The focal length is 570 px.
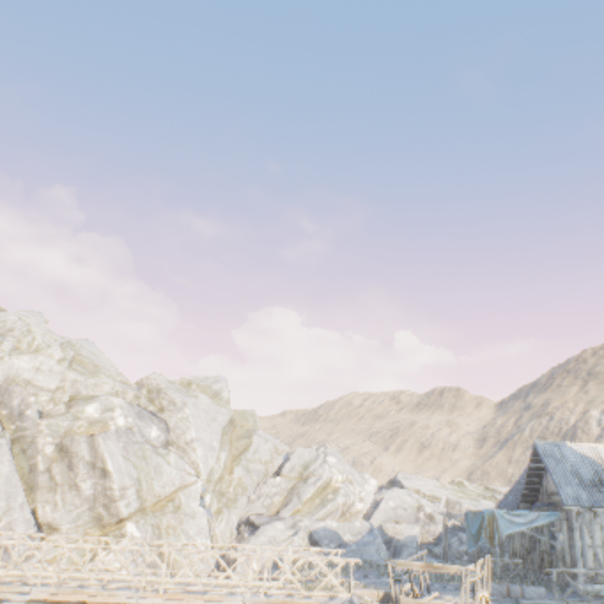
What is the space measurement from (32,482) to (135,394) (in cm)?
983

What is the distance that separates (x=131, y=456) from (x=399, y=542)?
696 inches

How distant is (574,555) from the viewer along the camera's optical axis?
932 inches

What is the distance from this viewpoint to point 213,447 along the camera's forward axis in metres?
39.1

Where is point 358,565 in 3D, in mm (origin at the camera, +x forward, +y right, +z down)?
(29730, 3062, 13974)

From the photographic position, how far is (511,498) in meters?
32.0

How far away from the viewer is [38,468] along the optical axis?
32.8 metres

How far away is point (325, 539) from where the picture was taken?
3355cm

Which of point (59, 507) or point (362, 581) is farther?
point (59, 507)

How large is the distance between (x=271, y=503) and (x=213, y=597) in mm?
21580

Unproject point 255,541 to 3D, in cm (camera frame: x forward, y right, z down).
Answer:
(3362, -263, 1420)

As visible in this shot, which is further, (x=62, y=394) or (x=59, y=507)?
(x=62, y=394)

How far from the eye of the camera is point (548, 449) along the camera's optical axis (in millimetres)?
26840

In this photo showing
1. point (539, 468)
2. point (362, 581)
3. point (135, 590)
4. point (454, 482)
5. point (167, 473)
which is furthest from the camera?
point (454, 482)

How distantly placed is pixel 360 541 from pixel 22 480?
1933 centimetres

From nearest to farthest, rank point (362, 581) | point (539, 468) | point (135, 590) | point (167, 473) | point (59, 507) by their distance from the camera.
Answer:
point (135, 590) < point (362, 581) < point (539, 468) < point (59, 507) < point (167, 473)

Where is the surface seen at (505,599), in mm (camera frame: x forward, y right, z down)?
(19226, 7078, 10315)

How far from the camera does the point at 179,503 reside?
34.9 metres

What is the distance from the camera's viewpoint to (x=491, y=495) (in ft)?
161

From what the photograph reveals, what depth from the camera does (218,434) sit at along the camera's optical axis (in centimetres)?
4051

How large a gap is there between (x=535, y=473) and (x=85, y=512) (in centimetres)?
2435

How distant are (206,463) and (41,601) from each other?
21.2m

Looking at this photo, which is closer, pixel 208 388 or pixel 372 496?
pixel 372 496
